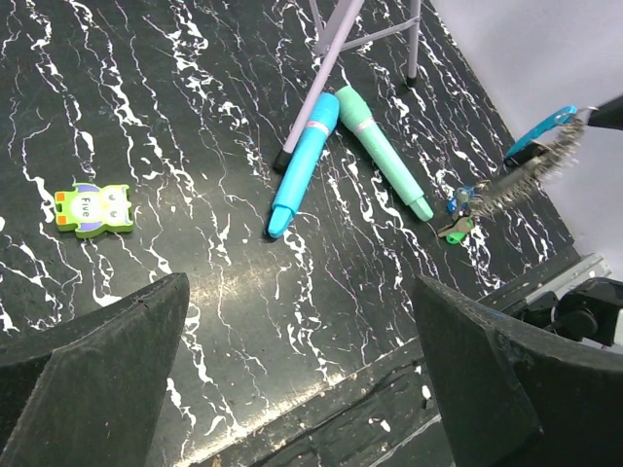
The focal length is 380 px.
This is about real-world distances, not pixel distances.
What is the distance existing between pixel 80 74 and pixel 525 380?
540 millimetres

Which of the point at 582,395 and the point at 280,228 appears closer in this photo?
the point at 582,395

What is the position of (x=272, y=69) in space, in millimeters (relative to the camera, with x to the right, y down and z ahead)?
(-49, -254, 578)

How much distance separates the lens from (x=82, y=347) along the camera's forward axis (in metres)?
0.078

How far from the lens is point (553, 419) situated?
6.6 cm

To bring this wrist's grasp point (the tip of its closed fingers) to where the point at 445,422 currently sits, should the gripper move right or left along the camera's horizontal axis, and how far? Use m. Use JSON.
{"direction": "right", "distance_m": 0.045}

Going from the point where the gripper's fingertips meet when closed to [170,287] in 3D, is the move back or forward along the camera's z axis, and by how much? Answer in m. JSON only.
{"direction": "back", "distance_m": 0.020}

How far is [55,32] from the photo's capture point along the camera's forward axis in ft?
1.509

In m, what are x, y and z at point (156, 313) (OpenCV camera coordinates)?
(-0.046, 0.024, 0.117)

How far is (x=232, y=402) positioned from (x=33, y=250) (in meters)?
0.248

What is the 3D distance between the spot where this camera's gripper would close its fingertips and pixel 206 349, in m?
0.288

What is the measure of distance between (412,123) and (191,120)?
0.379m

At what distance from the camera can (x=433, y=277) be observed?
0.558 metres

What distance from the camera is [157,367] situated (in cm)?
11.8

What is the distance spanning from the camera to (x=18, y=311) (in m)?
0.346

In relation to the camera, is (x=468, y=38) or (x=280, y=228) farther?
(x=468, y=38)

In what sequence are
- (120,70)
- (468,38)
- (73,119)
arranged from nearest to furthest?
(73,119), (120,70), (468,38)

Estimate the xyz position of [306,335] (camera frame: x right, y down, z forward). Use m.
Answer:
(0.002, 0.116, 0.449)

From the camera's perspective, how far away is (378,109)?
64.1 centimetres

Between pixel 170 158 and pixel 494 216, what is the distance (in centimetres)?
53.5

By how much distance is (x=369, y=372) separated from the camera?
0.467m

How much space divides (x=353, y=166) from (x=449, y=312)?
47.9 cm

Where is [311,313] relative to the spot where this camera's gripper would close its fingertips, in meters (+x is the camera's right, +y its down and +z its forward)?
(0.010, 0.075, 0.312)

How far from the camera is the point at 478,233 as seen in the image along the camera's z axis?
2.067ft

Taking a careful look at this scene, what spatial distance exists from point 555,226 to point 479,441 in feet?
2.542

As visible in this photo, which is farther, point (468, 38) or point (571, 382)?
point (468, 38)

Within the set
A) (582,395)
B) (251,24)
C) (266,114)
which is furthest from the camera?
(251,24)
